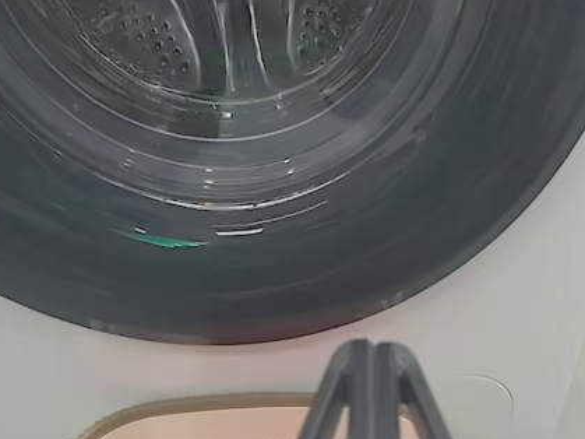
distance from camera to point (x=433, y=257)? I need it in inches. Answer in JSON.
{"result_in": 17.7}
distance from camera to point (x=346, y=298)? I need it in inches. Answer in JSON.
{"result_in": 18.2}
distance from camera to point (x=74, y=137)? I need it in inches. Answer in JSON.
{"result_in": 17.4}
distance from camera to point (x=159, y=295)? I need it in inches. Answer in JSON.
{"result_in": 18.2}
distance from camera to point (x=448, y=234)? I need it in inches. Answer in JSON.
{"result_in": 17.5}
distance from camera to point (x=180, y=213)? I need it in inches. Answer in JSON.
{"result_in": 17.6}
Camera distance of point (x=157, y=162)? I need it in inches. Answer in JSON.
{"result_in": 17.9}
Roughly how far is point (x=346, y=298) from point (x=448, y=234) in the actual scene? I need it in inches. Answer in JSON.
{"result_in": 3.2}
